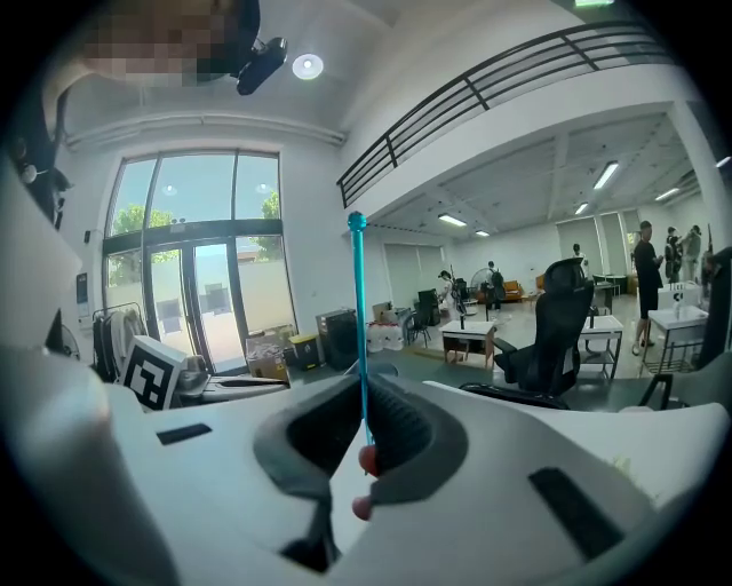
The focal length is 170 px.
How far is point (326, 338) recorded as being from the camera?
249.3 centimetres

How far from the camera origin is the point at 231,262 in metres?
2.47

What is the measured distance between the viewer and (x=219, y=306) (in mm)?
2323

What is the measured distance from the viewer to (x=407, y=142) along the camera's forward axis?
81.42 inches

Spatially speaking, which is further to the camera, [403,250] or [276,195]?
[403,250]

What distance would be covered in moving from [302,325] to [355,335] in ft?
3.40

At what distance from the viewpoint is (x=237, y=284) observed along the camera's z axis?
251.4 cm

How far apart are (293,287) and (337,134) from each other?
3.45 metres

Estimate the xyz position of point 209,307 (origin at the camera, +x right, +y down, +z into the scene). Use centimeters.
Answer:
(-255.5, 26.5, 223.4)

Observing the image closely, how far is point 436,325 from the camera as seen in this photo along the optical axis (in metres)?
4.29

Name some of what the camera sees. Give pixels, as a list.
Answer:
- stick [359,333]

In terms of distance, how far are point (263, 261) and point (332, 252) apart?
1.30 meters

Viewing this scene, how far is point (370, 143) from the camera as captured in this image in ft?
8.82

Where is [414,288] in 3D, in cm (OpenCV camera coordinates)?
(132.4, -5.7, 471.7)

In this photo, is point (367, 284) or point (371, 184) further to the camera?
point (367, 284)

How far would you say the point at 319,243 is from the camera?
3.17 m

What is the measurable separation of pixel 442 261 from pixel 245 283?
18.470 feet
